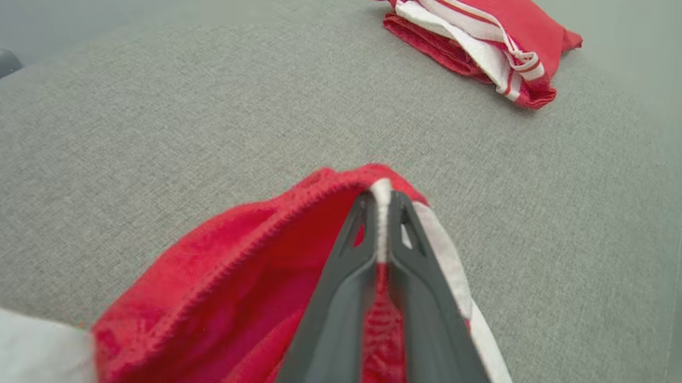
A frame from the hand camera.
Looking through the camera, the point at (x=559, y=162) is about 25.3 cm away.
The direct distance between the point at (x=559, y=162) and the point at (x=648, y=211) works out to 7.6 cm.
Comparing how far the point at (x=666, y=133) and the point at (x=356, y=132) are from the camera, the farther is the point at (x=666, y=133).
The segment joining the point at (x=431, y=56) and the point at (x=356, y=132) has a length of 12.0 cm.
